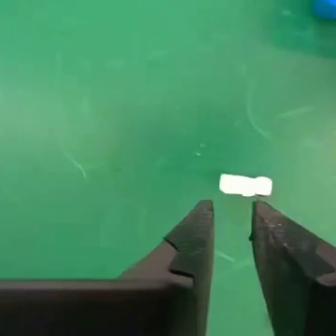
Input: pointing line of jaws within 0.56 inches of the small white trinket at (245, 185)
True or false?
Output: false
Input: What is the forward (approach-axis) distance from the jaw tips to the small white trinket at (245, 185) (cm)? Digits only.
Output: 10.0
